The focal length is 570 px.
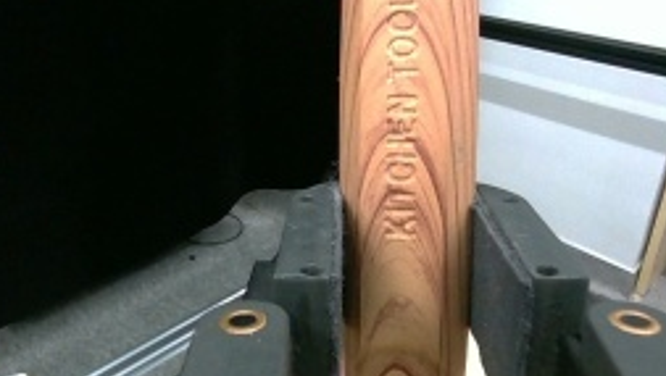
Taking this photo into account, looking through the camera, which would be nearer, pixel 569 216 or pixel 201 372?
pixel 201 372

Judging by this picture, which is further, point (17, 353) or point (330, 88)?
point (330, 88)

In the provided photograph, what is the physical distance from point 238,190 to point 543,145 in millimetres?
870

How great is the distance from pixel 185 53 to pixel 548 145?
0.95m

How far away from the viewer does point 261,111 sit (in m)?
1.64

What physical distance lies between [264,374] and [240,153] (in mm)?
1616

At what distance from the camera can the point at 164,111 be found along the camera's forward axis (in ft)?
4.63

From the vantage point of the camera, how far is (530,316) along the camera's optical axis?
7.4 cm

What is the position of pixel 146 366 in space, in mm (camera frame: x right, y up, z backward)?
(-428, -411, -1316)

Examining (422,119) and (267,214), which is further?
(267,214)

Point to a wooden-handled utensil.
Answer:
(409, 143)

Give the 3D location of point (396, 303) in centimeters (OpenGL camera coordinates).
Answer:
(1.1, -1.9, -9.5)

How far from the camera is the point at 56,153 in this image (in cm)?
124.2

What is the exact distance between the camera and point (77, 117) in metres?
1.25

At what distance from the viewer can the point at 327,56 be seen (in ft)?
5.49

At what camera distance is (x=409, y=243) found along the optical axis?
0.09m

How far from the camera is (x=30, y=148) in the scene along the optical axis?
3.926ft
